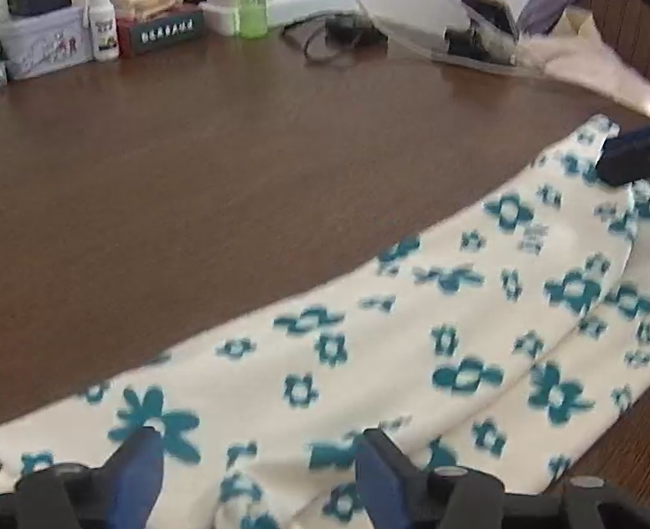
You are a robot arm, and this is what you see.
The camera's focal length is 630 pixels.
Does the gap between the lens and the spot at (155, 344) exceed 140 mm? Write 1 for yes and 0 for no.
1
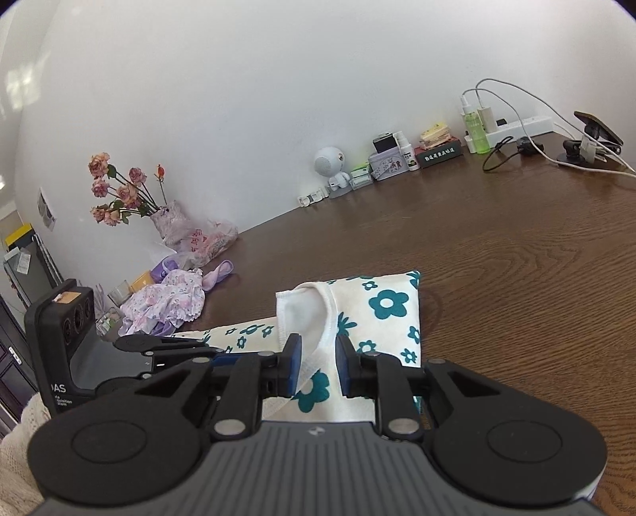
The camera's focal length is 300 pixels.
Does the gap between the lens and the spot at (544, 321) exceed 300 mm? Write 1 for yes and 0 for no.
0
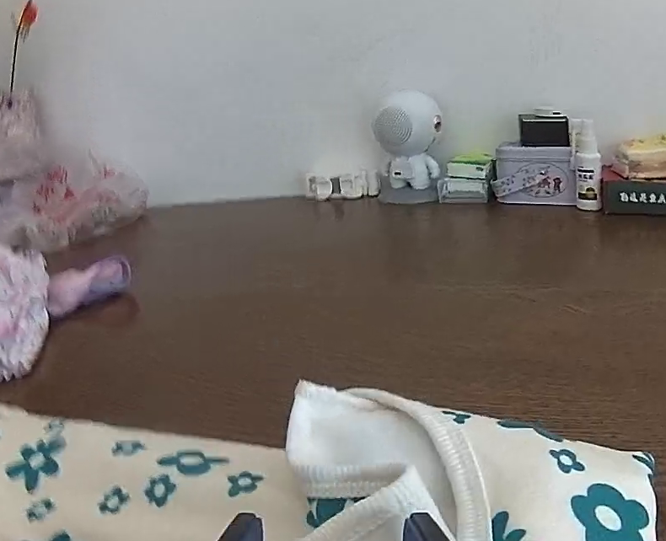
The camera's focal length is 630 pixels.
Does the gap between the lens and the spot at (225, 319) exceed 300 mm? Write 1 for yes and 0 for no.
1
